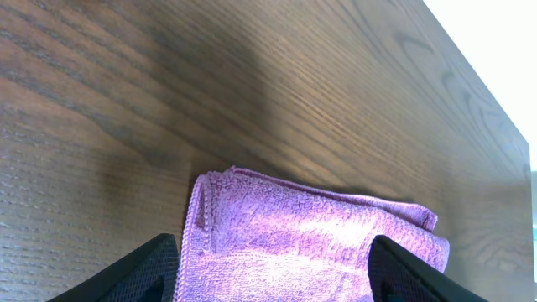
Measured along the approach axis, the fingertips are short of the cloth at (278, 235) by 7.6 centimeters.
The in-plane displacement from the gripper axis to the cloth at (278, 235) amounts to 0.7 centimeters right and 6.6 centimeters down.
